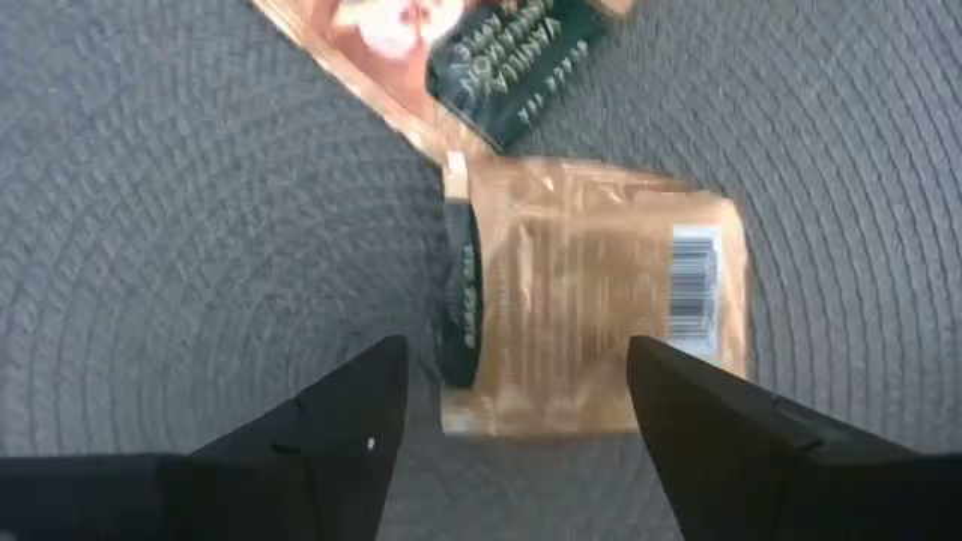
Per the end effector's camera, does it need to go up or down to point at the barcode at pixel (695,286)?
up
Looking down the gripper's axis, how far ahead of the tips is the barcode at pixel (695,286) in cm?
0.8 centimetres
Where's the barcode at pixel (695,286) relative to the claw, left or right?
right
